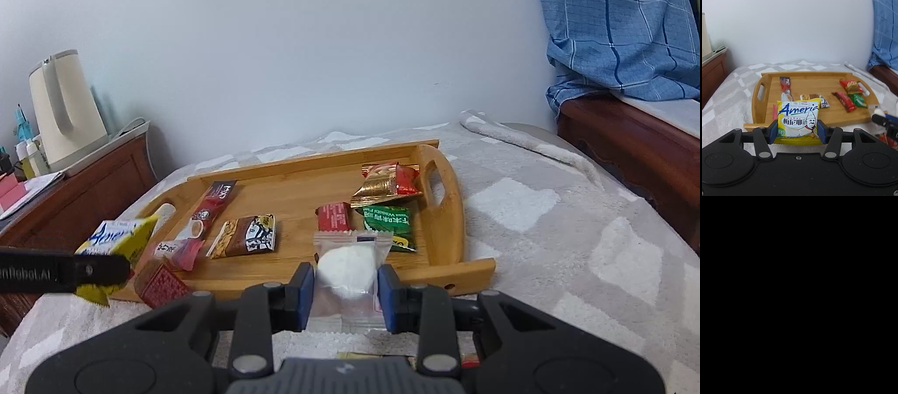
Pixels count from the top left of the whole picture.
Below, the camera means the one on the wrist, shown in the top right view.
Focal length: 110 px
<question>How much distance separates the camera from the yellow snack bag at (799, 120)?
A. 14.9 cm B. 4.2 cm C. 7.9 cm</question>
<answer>A</answer>
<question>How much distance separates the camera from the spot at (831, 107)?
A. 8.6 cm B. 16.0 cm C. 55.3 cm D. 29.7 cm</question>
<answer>D</answer>
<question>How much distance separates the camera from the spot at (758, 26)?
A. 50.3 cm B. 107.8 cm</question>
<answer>A</answer>
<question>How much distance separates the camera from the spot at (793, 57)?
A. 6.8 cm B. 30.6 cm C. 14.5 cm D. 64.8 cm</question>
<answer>D</answer>
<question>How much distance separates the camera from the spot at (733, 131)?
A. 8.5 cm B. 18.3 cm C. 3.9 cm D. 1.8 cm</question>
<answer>A</answer>
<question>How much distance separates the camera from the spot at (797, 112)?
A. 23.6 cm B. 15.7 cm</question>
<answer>B</answer>
